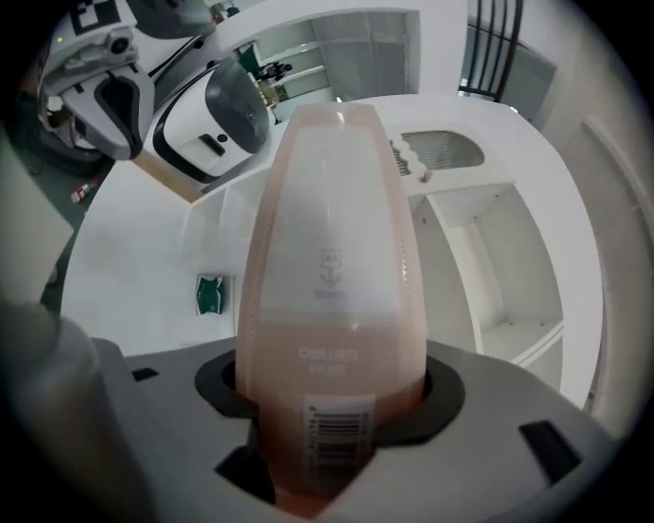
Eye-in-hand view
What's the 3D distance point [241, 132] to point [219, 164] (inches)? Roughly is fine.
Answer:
About 10 in, straight-line.
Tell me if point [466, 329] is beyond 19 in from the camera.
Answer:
nope
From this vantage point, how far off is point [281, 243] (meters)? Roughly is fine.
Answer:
Somewhere near 0.07 m.
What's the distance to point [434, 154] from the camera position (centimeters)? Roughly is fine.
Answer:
It's 32 cm away.
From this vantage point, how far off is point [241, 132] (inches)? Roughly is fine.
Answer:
Depth: 23 in.
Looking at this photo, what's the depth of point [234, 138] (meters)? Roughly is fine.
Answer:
The camera is 0.59 m from point [234, 138].
